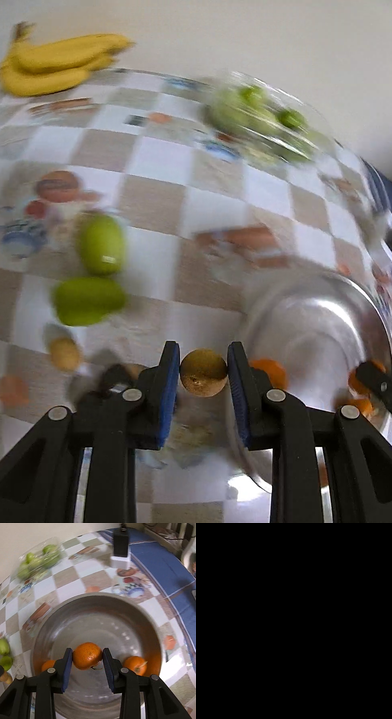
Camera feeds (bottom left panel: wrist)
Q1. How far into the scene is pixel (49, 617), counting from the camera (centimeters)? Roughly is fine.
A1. That's 18 cm.

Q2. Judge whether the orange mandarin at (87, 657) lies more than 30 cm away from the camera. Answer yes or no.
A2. No.

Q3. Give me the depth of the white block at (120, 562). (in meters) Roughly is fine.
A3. Its depth is about 0.22 m.

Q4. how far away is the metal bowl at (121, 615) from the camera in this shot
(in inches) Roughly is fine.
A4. It's roughly 8 in from the lens.

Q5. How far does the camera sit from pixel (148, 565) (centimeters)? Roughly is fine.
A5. It's about 24 cm away.

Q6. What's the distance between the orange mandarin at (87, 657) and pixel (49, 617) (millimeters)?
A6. Straight line: 118 mm.

